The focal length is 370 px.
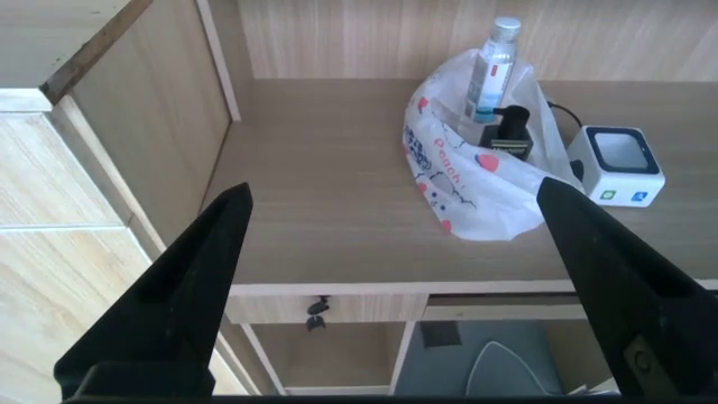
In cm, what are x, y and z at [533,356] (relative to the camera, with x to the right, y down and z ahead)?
(50.4, 41.8, 108.0)

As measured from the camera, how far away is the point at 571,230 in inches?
4.27

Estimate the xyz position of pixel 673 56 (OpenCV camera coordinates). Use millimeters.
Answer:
(582, -291, 688)

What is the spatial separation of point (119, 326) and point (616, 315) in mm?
112

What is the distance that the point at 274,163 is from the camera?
555mm

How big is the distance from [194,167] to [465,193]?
1.138 ft

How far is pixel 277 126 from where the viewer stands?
0.607 metres

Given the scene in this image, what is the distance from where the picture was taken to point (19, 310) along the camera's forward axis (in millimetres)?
458

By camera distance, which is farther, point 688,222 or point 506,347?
point 506,347

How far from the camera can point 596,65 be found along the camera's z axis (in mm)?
696

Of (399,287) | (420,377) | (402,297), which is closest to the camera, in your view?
(399,287)

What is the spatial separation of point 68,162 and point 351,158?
0.353m

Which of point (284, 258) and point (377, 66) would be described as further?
point (377, 66)

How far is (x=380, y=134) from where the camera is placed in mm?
604

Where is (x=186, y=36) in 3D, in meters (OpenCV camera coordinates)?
(-0.211, -0.215, 0.449)

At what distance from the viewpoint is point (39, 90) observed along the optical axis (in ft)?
0.794

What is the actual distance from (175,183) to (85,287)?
0.159 m

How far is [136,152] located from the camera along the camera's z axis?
0.350m

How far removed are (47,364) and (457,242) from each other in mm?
664

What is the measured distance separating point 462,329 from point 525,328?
0.668 feet

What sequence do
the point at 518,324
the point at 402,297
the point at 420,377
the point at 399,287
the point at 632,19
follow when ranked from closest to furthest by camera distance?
the point at 399,287 → the point at 402,297 → the point at 632,19 → the point at 420,377 → the point at 518,324

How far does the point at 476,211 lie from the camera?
45.8 centimetres

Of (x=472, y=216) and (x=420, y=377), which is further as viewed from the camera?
(x=420, y=377)
